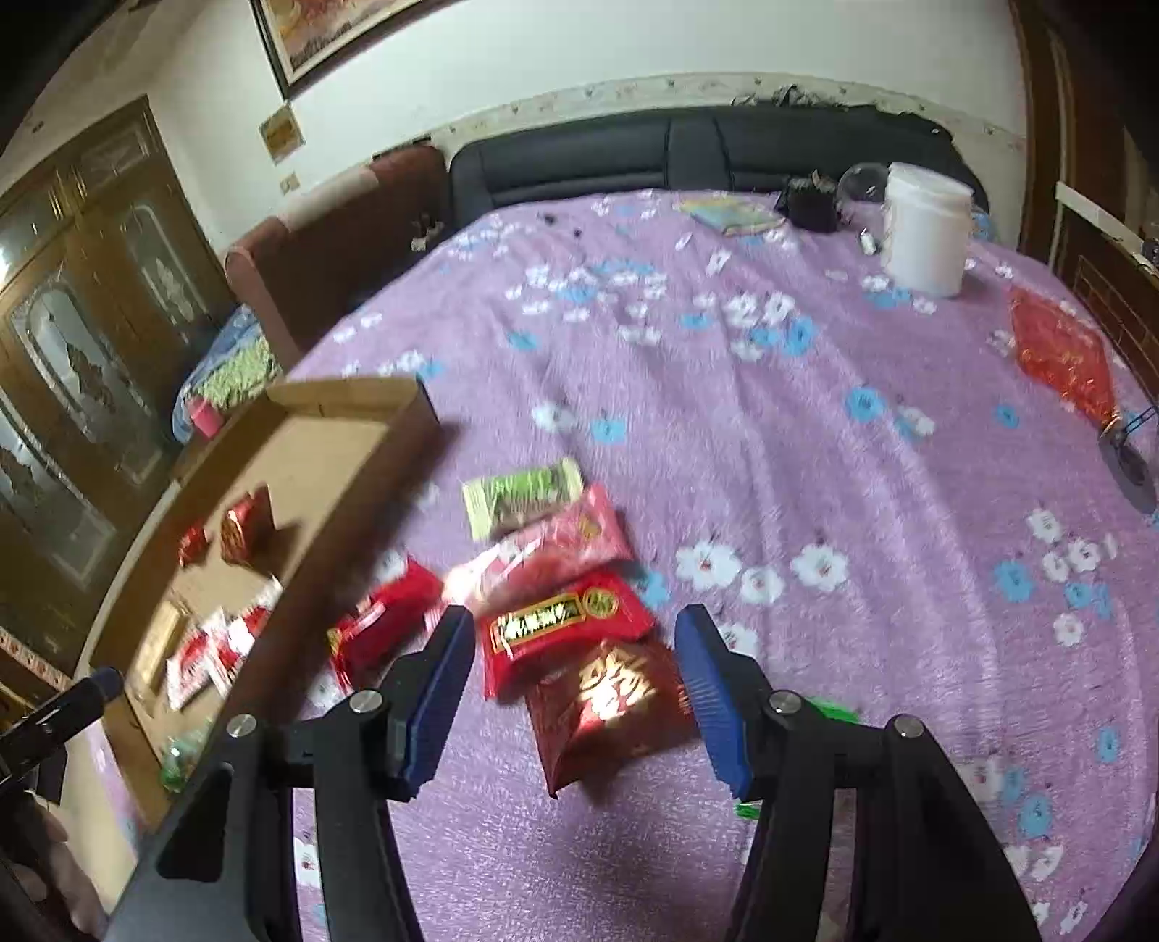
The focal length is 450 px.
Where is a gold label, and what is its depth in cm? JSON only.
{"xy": [558, 624], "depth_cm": 16.0}
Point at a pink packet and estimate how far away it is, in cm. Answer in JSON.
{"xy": [558, 540], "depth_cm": 17.6}
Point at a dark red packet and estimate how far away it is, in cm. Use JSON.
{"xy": [613, 703], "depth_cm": 12.5}
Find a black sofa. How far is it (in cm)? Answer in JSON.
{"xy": [653, 151], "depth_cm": 103.6}
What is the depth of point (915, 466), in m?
0.16
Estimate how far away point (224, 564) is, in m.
0.24
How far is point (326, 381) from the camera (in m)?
0.28
